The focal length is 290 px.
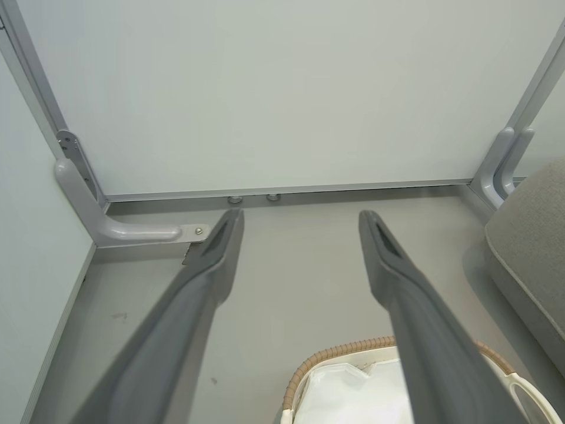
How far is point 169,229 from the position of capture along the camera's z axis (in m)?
0.566

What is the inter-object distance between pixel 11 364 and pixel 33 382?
0.168 feet

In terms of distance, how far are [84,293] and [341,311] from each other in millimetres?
491

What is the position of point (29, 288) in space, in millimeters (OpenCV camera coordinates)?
(-322, 98, 366)

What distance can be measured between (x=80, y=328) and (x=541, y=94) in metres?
1.070

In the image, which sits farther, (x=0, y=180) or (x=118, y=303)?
(x=118, y=303)

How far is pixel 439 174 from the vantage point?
2.415ft

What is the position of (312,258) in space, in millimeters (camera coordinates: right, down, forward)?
(69, 102, 642)

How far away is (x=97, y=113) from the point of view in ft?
1.657

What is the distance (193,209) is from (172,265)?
0.169 m

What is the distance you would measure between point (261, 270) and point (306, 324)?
145mm

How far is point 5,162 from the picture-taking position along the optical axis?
0.333m

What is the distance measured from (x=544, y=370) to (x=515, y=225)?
0.267 metres

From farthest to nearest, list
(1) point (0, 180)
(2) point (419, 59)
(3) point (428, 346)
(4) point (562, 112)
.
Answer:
1. (4) point (562, 112)
2. (2) point (419, 59)
3. (1) point (0, 180)
4. (3) point (428, 346)

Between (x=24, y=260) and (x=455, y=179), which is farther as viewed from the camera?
(x=455, y=179)

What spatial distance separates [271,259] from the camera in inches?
24.86

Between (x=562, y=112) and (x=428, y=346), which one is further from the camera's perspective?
(x=562, y=112)

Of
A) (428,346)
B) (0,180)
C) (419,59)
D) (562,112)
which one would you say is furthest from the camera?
(562,112)

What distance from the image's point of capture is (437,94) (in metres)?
0.576

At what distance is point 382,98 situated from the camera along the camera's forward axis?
1.857 ft

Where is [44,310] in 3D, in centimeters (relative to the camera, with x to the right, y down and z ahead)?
(-32.5, 13.5, 39.4)

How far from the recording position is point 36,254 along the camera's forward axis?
0.383m

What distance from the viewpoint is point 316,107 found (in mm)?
559
